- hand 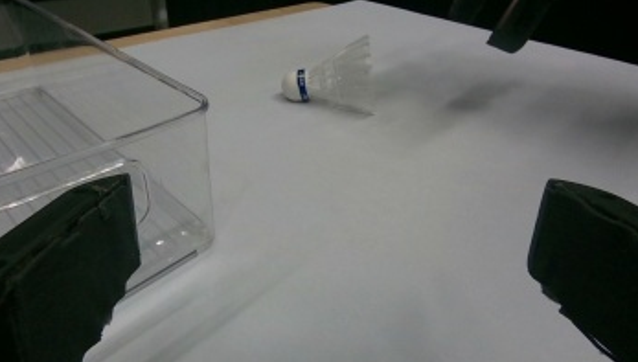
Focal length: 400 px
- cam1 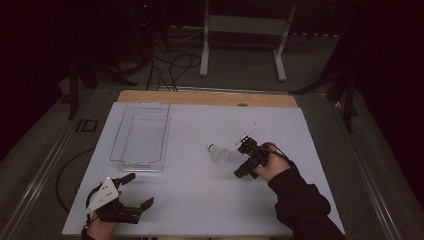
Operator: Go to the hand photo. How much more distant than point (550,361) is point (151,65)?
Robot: By about 21.7 centimeters.
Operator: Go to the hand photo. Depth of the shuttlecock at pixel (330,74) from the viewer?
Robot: I'd estimate 34.8 centimeters.
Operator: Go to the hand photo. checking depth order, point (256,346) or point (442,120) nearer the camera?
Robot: Point (256,346) is nearer the lens.
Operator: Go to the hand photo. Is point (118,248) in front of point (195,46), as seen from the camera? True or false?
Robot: True.
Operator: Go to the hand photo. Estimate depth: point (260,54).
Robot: About 43.4 centimeters.
